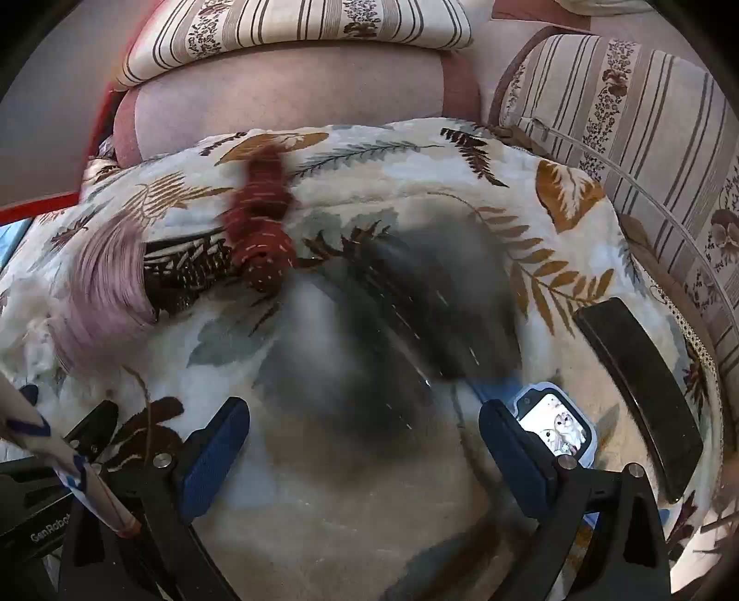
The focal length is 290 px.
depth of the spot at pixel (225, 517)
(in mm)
Maybe 83 mm.
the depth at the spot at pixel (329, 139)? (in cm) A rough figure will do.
33 cm, roughly.
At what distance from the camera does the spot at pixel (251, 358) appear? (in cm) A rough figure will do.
13 cm or so.
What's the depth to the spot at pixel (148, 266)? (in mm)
Estimated at 130 mm.
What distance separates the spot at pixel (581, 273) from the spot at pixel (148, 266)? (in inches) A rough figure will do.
The distance is about 13 in.
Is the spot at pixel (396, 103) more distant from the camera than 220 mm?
Yes.
